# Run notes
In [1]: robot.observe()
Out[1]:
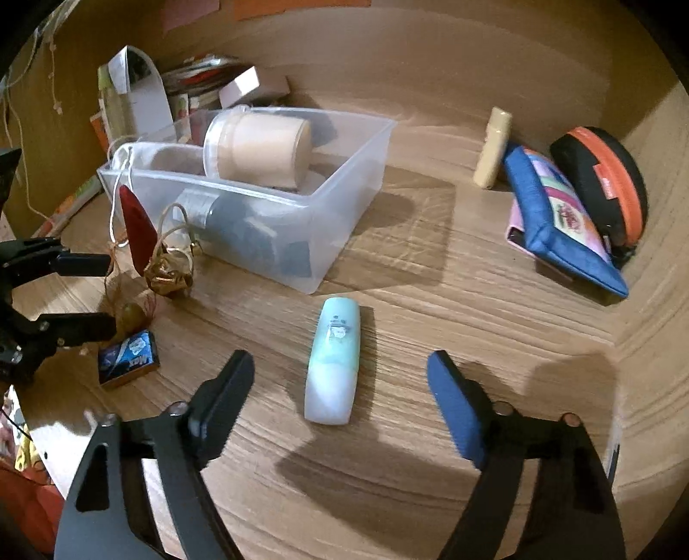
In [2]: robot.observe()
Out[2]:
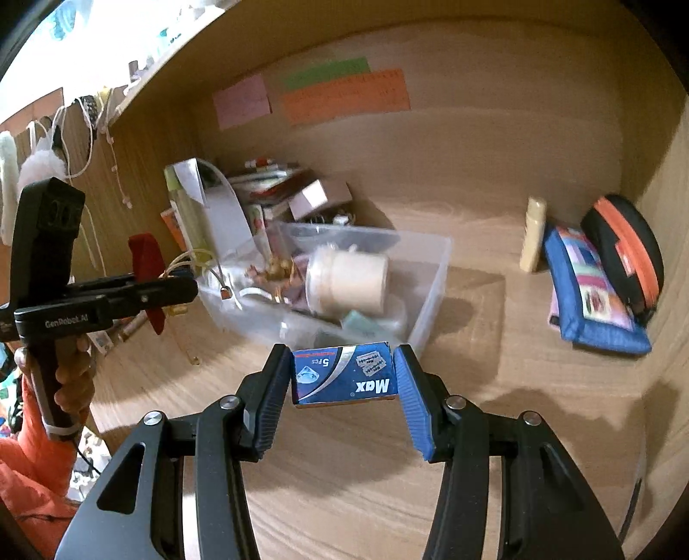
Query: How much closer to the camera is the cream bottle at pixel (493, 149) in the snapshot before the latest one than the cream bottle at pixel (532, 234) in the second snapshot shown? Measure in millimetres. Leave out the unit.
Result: 36
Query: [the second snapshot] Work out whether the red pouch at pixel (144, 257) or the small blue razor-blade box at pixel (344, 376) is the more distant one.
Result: red pouch
